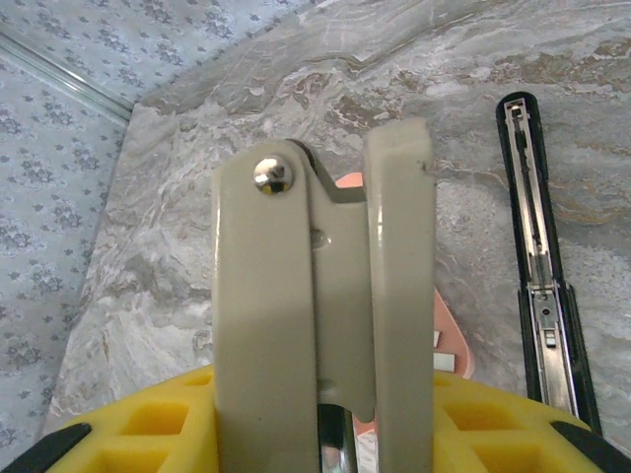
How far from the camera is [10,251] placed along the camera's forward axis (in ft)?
1.96

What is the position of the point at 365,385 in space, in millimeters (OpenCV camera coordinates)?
(8, 25, 63)

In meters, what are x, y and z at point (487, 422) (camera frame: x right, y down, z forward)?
(0.030, 0.032, 0.066)

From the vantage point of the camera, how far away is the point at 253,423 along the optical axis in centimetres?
6.2

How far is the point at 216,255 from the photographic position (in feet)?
0.20

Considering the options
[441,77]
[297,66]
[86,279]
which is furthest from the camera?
[86,279]

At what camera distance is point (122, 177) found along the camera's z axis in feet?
2.17

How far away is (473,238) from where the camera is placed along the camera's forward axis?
0.29m

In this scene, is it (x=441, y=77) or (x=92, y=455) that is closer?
(x=92, y=455)

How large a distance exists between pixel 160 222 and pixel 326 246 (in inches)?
21.02

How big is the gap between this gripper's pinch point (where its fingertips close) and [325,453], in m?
0.03

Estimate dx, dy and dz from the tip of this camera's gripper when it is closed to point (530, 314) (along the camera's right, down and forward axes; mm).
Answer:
(126, 11, 134)

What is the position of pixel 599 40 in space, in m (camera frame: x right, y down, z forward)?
(0.208, -0.144, 0.281)

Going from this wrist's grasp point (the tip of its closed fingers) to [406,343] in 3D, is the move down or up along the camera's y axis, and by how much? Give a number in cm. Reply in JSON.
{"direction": "up", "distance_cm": 2.0}

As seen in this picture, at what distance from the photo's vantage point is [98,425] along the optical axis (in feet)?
0.21

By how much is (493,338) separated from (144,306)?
423mm

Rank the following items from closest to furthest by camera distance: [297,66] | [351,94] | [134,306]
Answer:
[351,94]
[297,66]
[134,306]

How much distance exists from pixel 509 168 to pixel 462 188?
45 mm

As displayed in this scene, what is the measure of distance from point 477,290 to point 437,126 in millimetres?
149

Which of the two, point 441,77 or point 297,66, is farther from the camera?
point 297,66

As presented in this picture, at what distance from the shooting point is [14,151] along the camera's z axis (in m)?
0.62

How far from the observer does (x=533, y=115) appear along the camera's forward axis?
0.27 metres

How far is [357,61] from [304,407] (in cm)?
42.3

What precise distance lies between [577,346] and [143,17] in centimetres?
66.1

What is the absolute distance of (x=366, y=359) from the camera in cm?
6.3

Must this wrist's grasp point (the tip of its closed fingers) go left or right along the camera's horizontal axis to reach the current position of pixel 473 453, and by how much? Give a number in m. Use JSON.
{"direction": "right", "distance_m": 0.022}

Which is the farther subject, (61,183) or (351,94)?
(61,183)
